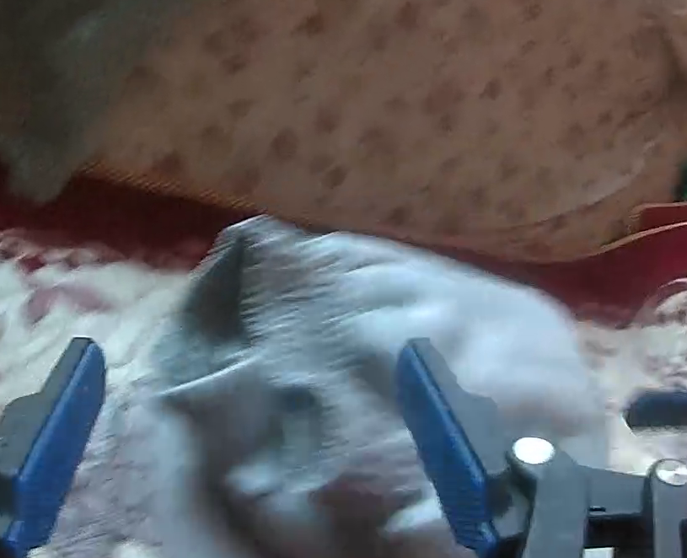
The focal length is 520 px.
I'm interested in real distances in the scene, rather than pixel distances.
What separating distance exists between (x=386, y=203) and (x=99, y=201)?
0.307m

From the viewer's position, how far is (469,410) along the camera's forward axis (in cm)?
9.7

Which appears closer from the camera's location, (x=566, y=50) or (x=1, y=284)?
(x=1, y=284)

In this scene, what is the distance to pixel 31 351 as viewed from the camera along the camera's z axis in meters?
0.294

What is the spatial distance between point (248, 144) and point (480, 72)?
0.315 metres

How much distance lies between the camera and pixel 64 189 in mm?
443

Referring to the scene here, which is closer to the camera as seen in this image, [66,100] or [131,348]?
[131,348]

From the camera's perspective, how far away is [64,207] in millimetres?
436

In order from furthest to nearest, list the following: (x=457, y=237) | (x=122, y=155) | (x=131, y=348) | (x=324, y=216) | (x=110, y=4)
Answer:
(x=457, y=237), (x=324, y=216), (x=122, y=155), (x=110, y=4), (x=131, y=348)

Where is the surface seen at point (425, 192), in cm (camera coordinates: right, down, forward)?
(9.6, -9.7, 59.0)

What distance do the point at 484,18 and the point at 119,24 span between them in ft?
1.444

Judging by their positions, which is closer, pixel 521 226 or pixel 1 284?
pixel 1 284

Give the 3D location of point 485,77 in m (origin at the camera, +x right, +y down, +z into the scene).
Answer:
(0.187, -0.246, 0.606)

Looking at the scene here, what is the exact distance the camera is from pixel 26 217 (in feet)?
1.349

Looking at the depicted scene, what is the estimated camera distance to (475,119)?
1.990 ft

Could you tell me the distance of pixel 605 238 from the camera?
723 mm

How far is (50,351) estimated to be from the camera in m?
0.300

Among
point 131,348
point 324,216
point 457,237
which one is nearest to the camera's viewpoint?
point 131,348

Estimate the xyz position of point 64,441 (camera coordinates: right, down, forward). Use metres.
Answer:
(-0.050, 0.032, 0.083)

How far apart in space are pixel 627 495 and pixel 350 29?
54.7 cm

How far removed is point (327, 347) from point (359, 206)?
379mm

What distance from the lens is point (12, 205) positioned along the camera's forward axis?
407 millimetres

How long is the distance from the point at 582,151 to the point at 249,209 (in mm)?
500
